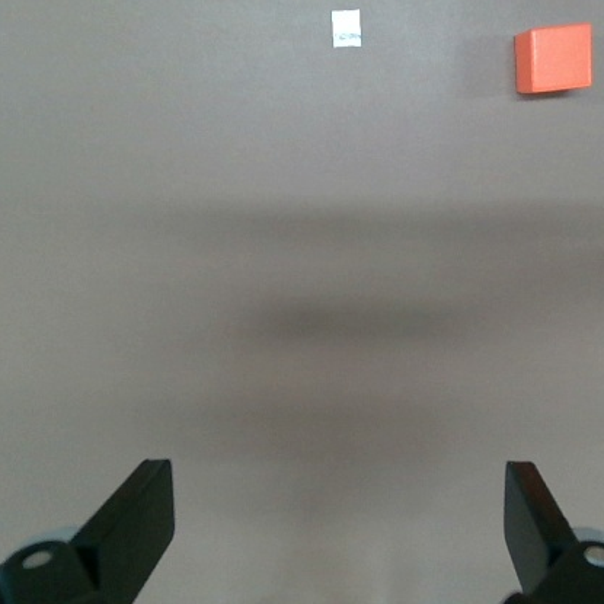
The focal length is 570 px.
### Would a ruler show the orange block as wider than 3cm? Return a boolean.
True

